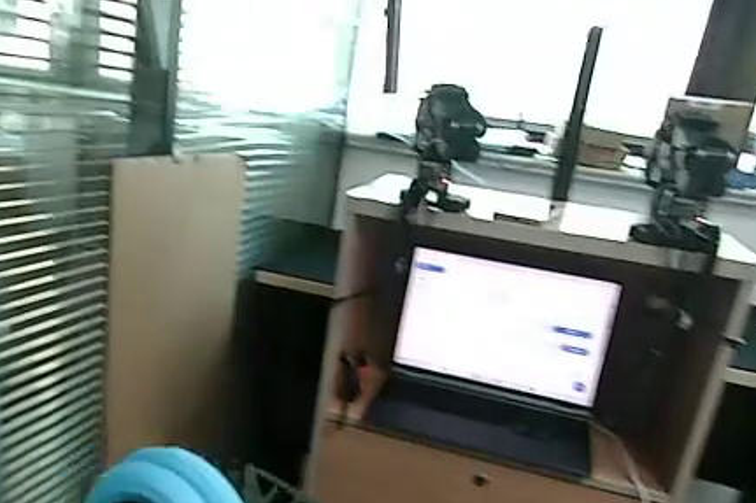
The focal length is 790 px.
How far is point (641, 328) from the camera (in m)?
1.52
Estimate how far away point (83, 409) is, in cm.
131.5
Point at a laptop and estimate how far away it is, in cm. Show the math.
Pixel: (500, 347)
Edges: (395, 343), (598, 380)
Size in the image = √((598 - 395)² + (380 - 343)²) = 206 px
Actual size ≈ 40.4 cm
Depth = focal length × actual size / size in the image = 790 × 40.4 / 206 = 154.9 cm
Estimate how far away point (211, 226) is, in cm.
159.6
